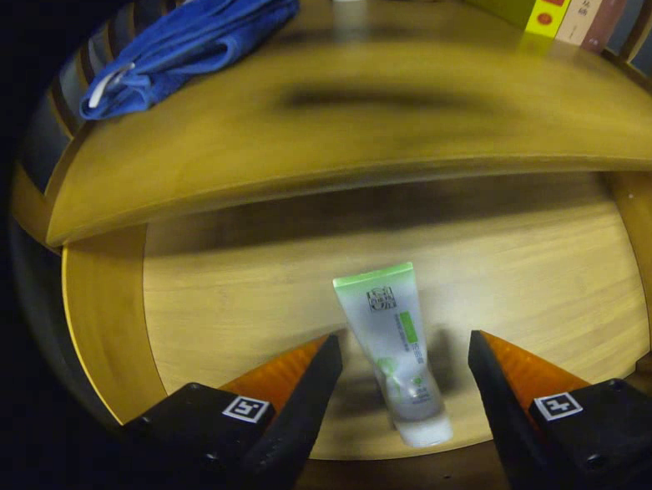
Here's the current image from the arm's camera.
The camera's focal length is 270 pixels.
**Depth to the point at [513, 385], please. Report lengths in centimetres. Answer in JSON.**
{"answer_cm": 7.2}

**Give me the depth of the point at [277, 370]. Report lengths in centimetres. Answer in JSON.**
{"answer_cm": 11.5}

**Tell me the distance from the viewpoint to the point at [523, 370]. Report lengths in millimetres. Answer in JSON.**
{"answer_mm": 79}

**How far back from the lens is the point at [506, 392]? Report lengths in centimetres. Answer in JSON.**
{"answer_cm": 7.0}

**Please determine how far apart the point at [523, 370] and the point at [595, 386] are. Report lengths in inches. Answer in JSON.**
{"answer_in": 1.4}

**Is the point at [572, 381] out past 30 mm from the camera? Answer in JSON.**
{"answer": true}

